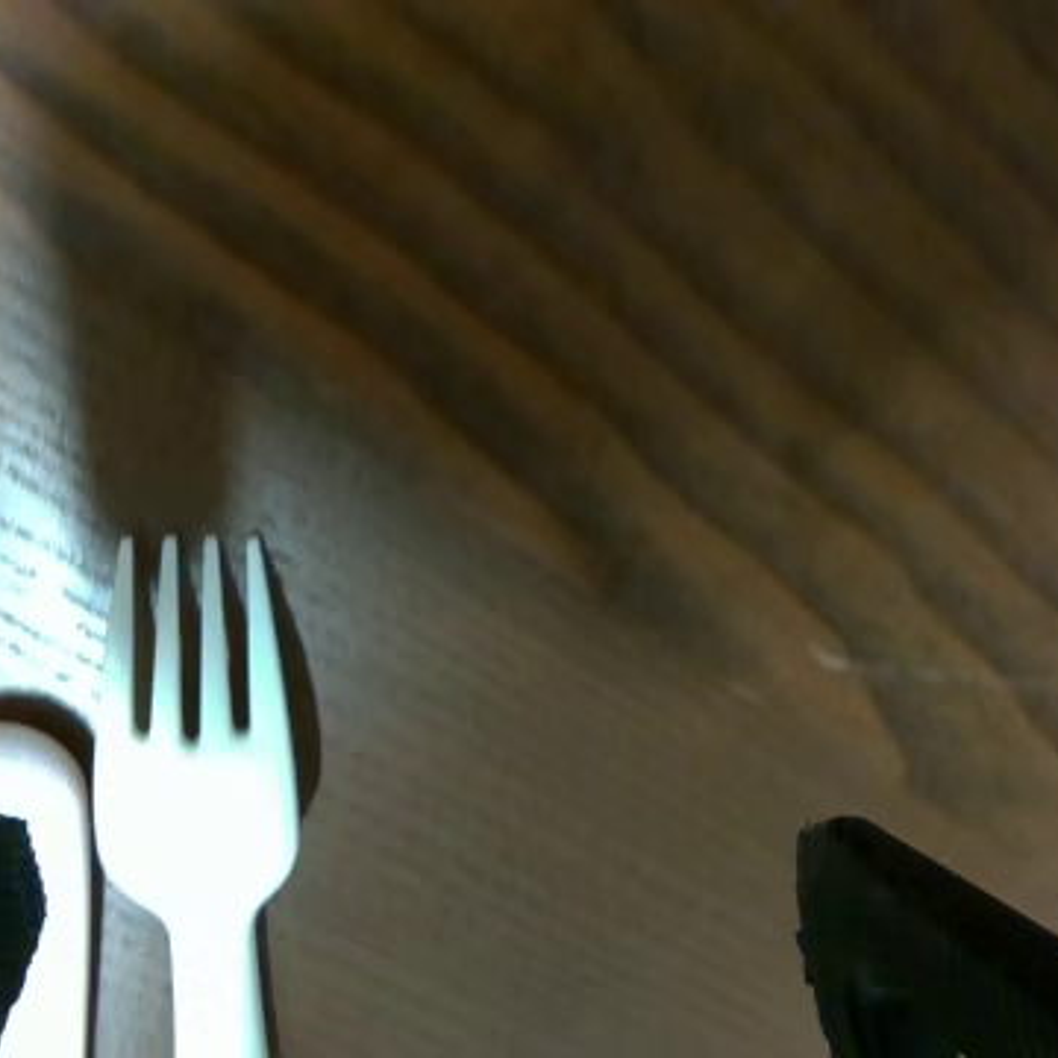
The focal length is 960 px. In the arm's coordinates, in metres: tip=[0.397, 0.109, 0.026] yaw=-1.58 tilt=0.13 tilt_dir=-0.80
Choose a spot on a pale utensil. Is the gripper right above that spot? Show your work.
Pale utensil: pixel (198, 797)
Spot straight below the gripper: (371, 677)
Gap right in the picture ≈ -0.024 m
Gap up in the picture ≈ -0.017 m
Picture right, in the arm's axes = (cos(yaw), sin(yaw)) = (cos(-1.58), sin(-1.58)) = (-0.009, -1.000)
Picture up, in the arm's axes = (-sin(yaw), cos(yaw)) = (1.000, -0.009)
Move = gap right * picture right + gap up * picture up = -0.024 * (-0.009, -1.000) + (-0.017) * (1.000, -0.009) = (-0.017, 0.024) m
New position = tip + move = (0.397, 0.109) + (-0.017, 0.024) = (0.380, 0.133) m
Length of the move = sqrt((-0.017)^2 + 0.024^2) = 0.029 m
Lined up (within 0.02 m)? 0.029 >= 0.02, so no
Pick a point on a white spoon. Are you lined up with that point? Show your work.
White spoon: pixel (1, 768)
Spot straight below the gripper: (371, 677)
Gap right in the picture ≈ -0.050 m
Gap up in the picture ≈ -0.011 m
Picture right, in the arm's axes = (cos(yaw), sin(yaw)) = (cos(-1.58), sin(-1.58)) = (-0.009, -1.000)
Picture up, in the arm's axes = (-sin(yaw), cos(yaw)) = (1.000, -0.009)
Move = gap right * picture right + gap up * picture up = -0.050 * (-0.009, -1.000) + (-0.011) * (1.000, -0.009) = (-0.011, 0.050) m
New position = tip + move = (0.397, 0.109) + (-0.011, 0.050) = (0.386, 0.159) m
Length of the move = sqrt((-0.011)^2 + 0.050^2) = 0.051 m
Lined up (within 0.02 m)? 0.051 >= 0.02, so no
